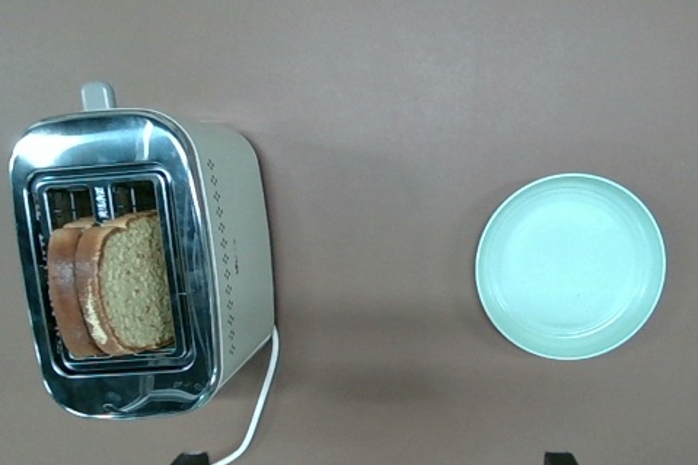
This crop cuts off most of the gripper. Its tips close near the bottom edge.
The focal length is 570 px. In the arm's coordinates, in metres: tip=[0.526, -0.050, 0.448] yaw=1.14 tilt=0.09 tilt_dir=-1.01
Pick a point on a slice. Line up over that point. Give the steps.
Slice: at (123, 289)
Where the gripper would land: (424, 238)
Gap right in the image ~ -0.220 m
Gap up in the image ~ -0.007 m
Image right, in the arm's axes = (cos(yaw), sin(yaw)) = (cos(1.14), sin(1.14)) = (0.418, 0.909)
Image up, in the arm's axes = (-sin(yaw), cos(yaw)) = (-0.909, 0.418)
Move = gap right * image right + gap up * image up = -0.220 * (0.418, 0.909) + (-0.007) * (-0.909, 0.418) = (-0.086, -0.203) m
Goal = tip + move = (0.526, -0.050) + (-0.086, -0.203) = (0.440, -0.253) m
Distance to move = sqrt((-0.086)**2 + (-0.203)**2) = 0.220 m
Lined up already (within 0.02 m)? 0.220 >= 0.02, so no
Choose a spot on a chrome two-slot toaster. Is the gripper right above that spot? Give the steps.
Chrome two-slot toaster: at (96, 165)
Where the gripper would land: (424, 238)
Gap right in the image ~ -0.244 m
Gap up in the image ~ 0.086 m
Image right, in the arm's axes = (cos(yaw), sin(yaw)) = (cos(1.14), sin(1.14)) = (0.418, 0.909)
Image up, in the arm's axes = (-sin(yaw), cos(yaw)) = (-0.909, 0.418)
Move = gap right * image right + gap up * image up = -0.244 * (0.418, 0.909) + 0.086 * (-0.909, 0.418) = (-0.180, -0.186) m
Goal = tip + move = (0.526, -0.050) + (-0.180, -0.186) = (0.346, -0.236) m
Distance to move = sqrt((-0.180)**2 + (-0.186)**2) = 0.259 m
Lined up (within 0.02 m)? 0.259 >= 0.02, so no
